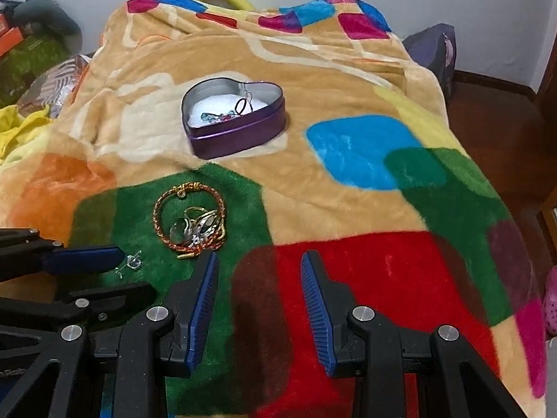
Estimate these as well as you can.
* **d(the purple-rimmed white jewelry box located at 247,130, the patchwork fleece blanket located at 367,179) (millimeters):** 106
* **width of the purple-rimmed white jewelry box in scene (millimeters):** 93
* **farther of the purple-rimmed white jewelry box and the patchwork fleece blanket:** purple-rimmed white jewelry box
